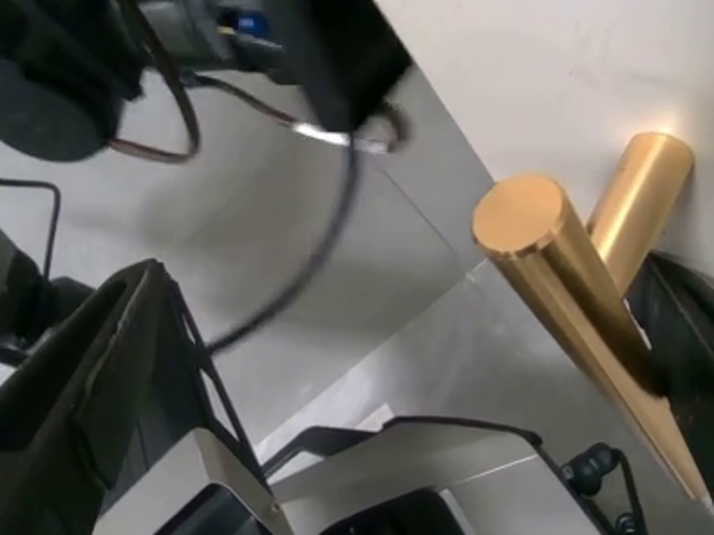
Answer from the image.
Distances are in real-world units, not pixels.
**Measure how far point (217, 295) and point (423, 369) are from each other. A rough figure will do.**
It comes to 35 centimeters.

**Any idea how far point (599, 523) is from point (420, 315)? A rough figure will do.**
About 38 centimeters apart.

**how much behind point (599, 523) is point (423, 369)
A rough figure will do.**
26 centimeters behind.

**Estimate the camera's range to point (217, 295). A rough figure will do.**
Maybe 77 centimeters.

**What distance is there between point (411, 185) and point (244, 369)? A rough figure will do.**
Straight line: 37 centimeters.

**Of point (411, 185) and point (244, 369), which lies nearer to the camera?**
Point (411, 185) is closer.

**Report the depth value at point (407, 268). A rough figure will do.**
The camera is 84 centimeters from point (407, 268).

